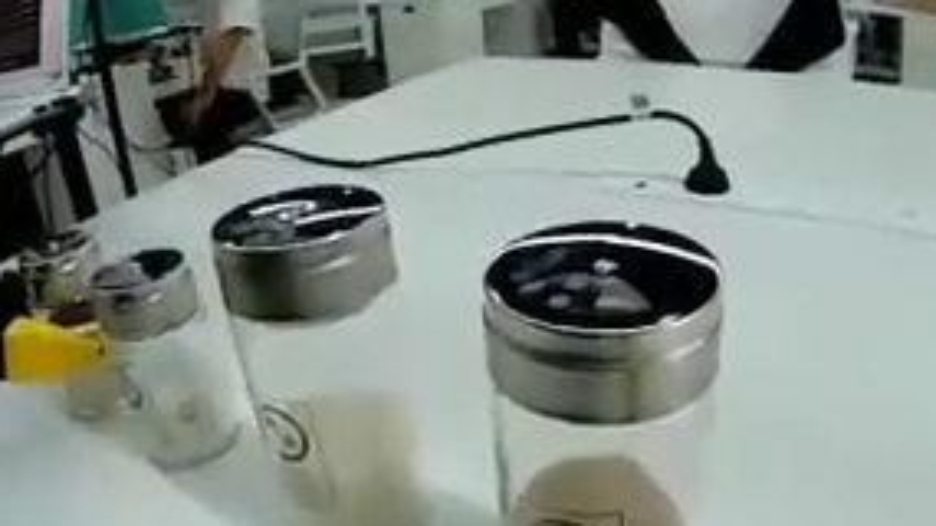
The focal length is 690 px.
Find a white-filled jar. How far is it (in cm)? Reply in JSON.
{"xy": [307, 264], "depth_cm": 18.3}
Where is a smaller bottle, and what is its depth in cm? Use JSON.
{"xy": [162, 382], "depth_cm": 26.3}
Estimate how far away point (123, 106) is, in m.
2.027
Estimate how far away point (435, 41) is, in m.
3.379
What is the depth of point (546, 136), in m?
0.694
